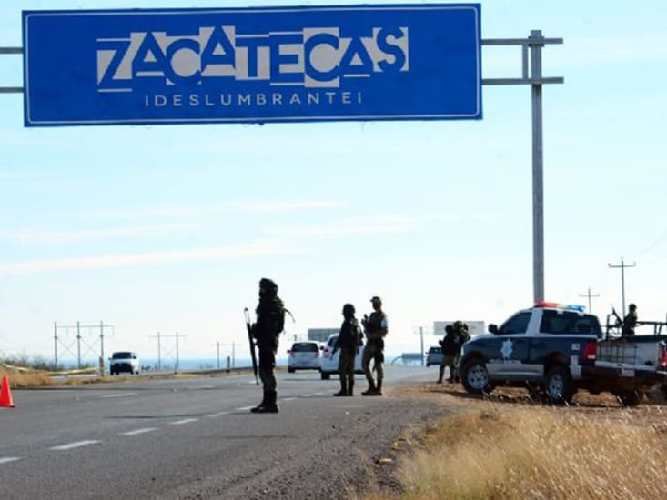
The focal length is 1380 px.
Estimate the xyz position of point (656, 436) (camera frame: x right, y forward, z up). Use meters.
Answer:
(3.05, 13.00, -1.76)

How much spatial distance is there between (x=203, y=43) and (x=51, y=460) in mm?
16735

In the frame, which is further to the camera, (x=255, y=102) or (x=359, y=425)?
(x=255, y=102)

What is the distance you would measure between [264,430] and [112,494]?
19.6 ft

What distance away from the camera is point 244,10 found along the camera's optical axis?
2791 cm

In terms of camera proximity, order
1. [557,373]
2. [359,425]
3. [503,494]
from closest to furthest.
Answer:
[503,494] → [359,425] → [557,373]

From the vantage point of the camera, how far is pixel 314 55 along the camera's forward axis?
91.0ft

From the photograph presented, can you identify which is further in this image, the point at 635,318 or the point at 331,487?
the point at 635,318

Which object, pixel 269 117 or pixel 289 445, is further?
pixel 269 117

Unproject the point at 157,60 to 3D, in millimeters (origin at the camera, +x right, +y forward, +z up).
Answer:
(-3532, 27842, 3816)

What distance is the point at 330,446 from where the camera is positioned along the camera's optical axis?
13.7m

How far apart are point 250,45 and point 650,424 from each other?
1346 centimetres

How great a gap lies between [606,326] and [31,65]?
12.7m

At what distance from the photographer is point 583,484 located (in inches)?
324

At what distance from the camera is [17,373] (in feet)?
124

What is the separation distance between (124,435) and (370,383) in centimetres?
1136

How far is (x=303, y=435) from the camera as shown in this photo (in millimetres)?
15107

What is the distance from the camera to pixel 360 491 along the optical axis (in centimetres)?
1014

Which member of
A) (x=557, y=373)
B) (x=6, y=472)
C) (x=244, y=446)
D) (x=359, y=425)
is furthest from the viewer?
(x=557, y=373)

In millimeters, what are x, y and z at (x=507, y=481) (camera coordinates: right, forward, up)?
(1208, 9588, -1609)

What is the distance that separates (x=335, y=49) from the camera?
91.1 feet

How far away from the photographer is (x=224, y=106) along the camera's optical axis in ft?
90.9

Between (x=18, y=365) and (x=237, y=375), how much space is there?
25460 mm
